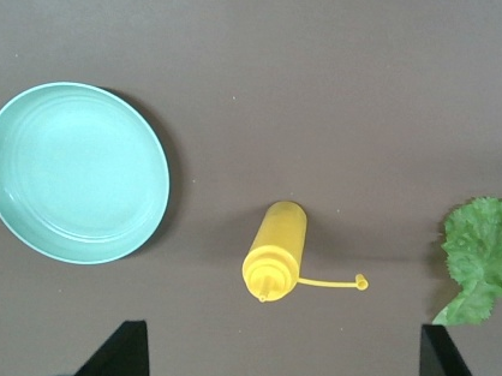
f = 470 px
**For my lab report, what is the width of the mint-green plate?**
about 20 cm

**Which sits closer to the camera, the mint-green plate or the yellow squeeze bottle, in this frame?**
the yellow squeeze bottle

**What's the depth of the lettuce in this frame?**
about 51 cm

